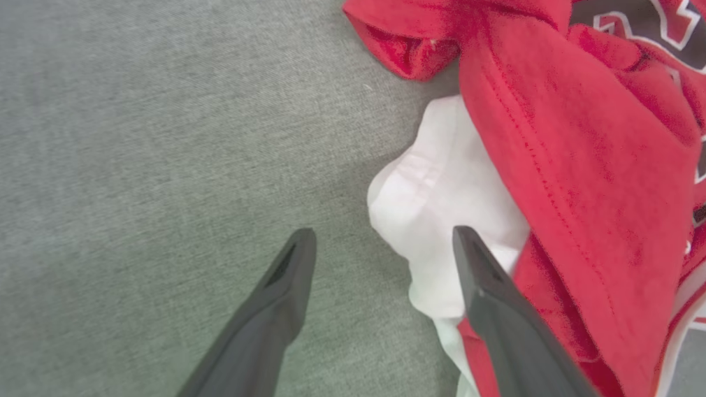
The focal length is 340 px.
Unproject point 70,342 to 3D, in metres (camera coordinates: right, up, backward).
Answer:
(-0.108, -0.055, -0.141)

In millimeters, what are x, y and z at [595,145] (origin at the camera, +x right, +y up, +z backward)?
(78, 17, -103)

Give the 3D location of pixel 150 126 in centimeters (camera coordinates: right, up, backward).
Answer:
(-8.7, 3.1, -15.5)

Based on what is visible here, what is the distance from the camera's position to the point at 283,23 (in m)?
0.166

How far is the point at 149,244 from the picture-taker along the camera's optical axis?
147 millimetres

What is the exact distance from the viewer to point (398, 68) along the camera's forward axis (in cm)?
15.5

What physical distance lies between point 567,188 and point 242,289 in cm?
12.8

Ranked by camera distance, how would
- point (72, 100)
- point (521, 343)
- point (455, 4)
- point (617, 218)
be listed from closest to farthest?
point (521, 343) → point (617, 218) → point (455, 4) → point (72, 100)

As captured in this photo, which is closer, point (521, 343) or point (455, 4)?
point (521, 343)

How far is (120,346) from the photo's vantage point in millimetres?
142

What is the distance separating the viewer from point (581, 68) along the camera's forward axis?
0.103m

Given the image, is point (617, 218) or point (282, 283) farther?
point (617, 218)

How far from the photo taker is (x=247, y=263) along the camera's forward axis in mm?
148

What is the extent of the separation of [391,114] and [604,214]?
0.314 feet

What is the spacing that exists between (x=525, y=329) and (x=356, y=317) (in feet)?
0.301

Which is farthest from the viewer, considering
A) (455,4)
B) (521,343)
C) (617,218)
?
(455,4)

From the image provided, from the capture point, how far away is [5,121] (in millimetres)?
153

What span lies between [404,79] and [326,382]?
0.138 meters

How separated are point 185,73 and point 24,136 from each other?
0.070 m

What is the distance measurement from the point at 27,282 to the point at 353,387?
134 millimetres

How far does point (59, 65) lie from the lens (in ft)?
0.519

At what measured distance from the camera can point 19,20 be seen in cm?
16.0
